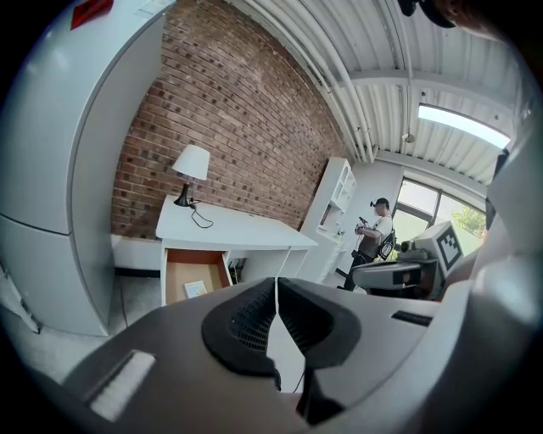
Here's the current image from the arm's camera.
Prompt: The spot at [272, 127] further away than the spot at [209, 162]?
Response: Yes.

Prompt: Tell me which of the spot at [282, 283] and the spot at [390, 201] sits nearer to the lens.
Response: The spot at [282, 283].

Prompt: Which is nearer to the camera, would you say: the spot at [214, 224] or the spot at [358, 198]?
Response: The spot at [214, 224].

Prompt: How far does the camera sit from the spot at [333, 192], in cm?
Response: Approx. 175.8 centimetres.

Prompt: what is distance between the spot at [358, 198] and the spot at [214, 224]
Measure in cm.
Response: Approx. 290.8 centimetres.

